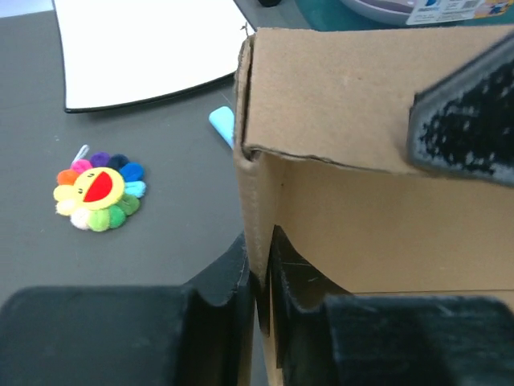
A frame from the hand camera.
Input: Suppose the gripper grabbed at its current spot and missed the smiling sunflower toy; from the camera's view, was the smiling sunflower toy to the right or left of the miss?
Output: Left.
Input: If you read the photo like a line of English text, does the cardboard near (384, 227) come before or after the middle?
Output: After.
